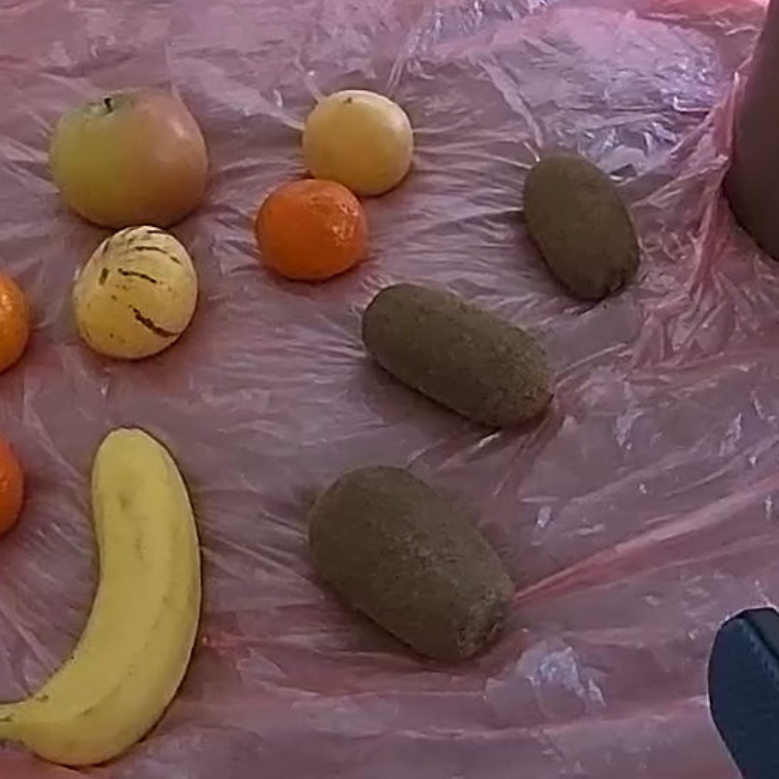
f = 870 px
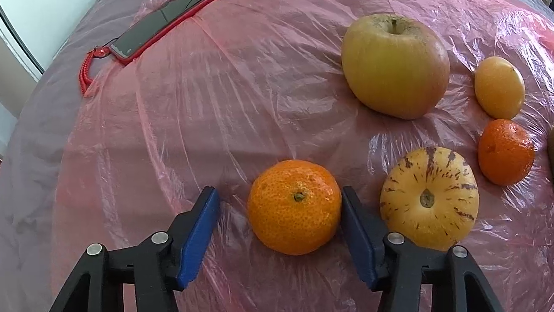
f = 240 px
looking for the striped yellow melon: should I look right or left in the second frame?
Right.
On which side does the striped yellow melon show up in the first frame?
Left.
